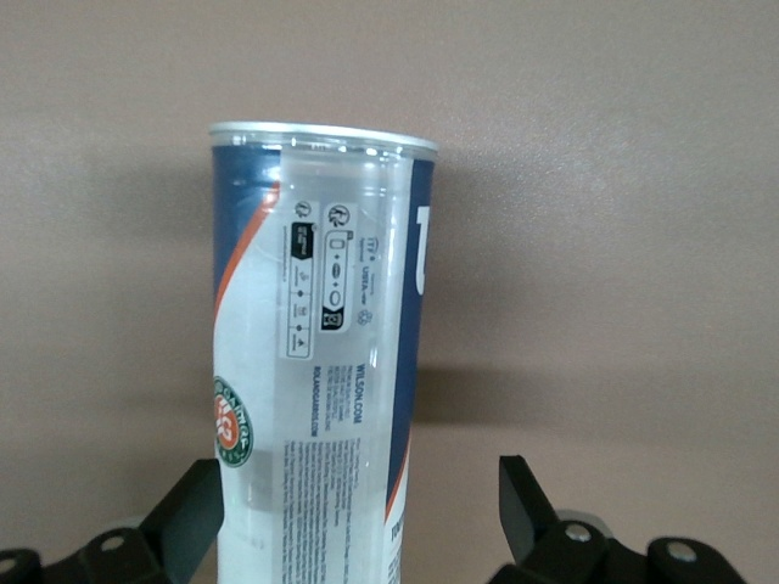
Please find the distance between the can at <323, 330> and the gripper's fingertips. 0.058 m
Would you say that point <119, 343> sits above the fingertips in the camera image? yes
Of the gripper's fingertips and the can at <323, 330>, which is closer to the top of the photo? the can at <323, 330>
